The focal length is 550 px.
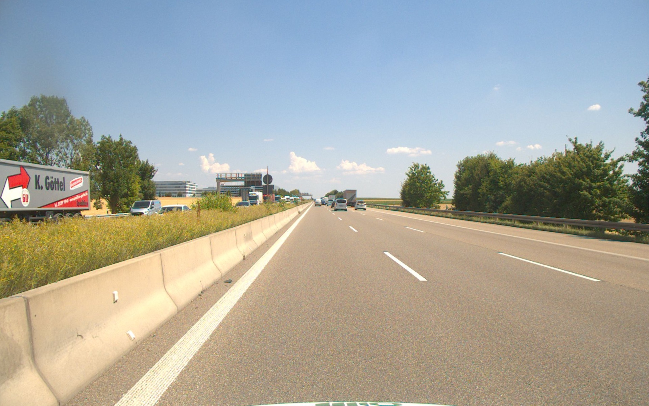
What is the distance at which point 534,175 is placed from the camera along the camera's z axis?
41.6 m

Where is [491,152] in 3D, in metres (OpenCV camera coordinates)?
(15.92, -4.48, 53.81)

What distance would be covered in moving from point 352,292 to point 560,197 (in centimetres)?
3082

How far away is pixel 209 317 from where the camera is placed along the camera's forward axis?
7.30 metres

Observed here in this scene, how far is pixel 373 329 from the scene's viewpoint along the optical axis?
667cm

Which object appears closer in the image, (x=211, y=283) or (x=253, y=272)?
(x=211, y=283)

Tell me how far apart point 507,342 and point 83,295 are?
14.6 feet

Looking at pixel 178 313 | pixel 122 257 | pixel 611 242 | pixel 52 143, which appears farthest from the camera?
pixel 52 143

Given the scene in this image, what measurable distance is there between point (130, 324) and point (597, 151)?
120 ft

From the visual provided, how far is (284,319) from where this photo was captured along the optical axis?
7.26 metres

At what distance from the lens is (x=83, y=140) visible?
176 feet

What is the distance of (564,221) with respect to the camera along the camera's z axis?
3083 cm

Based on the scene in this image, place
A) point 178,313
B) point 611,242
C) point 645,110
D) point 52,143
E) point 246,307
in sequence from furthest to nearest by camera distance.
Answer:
1. point 52,143
2. point 645,110
3. point 611,242
4. point 246,307
5. point 178,313

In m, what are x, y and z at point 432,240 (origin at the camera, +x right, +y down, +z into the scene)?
(4.28, 1.61, 22.89)

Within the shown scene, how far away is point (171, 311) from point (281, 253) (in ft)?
31.1

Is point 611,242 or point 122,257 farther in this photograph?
point 611,242

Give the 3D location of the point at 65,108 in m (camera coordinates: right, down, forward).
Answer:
(-24.86, -8.14, 51.27)

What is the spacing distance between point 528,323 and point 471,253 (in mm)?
9899

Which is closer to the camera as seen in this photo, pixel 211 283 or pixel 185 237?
pixel 211 283

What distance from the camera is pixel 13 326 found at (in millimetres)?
3774

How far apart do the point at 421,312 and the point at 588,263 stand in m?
8.79

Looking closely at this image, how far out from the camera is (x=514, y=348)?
19.3 ft

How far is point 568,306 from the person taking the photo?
8.30 metres
